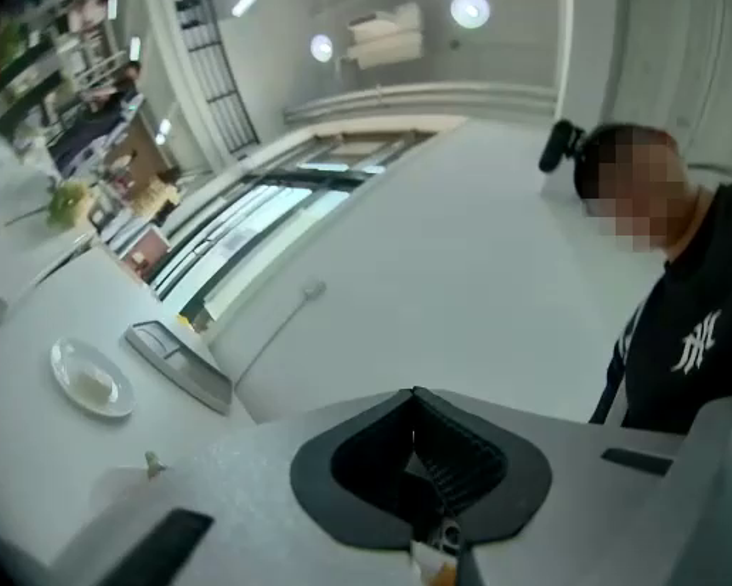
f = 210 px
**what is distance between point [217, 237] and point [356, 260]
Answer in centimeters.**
Best guess: 227.7 cm.

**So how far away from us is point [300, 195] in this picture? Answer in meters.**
Around 2.602 m.

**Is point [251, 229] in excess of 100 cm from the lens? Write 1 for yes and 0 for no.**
1

